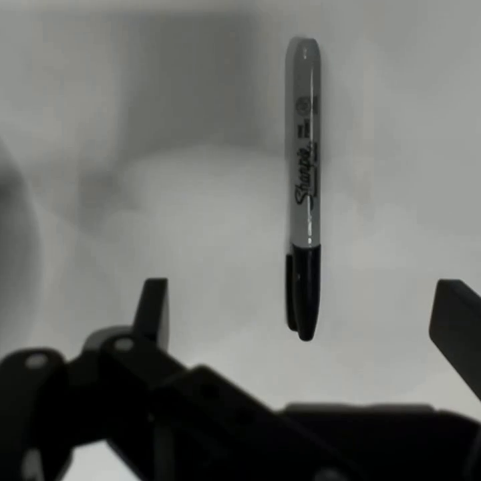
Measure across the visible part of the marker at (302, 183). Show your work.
Real size ≈ 13.4 cm
Edge pixels: (302, 339), (303, 38)
Apparent size = sqrt((303 - 302)^2 + (339 - 38)^2) = 301 px
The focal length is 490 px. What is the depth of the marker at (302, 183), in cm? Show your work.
Distance = focal length * real size / apparent size = 490 * 13.4 / 301 = 21.8 cm
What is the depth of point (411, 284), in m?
0.247
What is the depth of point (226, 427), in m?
0.082
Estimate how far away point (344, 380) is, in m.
0.264
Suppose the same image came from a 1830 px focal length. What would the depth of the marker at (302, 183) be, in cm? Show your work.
Distance = focal length * real size / apparent size = 1830 * 13.4 / 301 = 81.5 cm
